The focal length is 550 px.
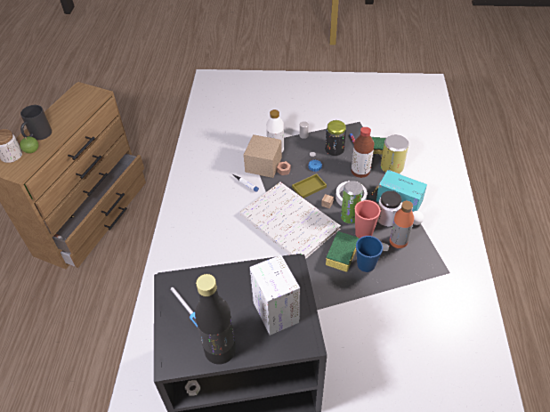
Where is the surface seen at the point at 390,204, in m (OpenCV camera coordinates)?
(0.320, -0.005, 1.526)

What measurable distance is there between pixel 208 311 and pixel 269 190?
80.7cm

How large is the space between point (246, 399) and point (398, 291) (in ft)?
1.736

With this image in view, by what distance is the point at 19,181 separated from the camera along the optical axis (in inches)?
74.46

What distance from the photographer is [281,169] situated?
1726 mm

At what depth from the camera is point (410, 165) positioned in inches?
69.02

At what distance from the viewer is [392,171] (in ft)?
5.618

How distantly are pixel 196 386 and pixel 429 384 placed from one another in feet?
1.785

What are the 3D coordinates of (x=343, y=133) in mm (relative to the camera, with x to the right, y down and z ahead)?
(217, -230, 1726)

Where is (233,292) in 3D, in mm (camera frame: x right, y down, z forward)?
(-84, 175, 1126)

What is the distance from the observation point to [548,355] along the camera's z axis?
1.974m

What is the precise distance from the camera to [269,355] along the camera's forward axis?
1.035 meters

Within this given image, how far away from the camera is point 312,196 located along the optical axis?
5.504ft

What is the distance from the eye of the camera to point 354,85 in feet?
6.655

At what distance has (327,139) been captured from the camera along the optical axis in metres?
1.750

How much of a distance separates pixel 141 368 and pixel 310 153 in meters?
0.848

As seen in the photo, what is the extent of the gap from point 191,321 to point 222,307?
0.194 metres
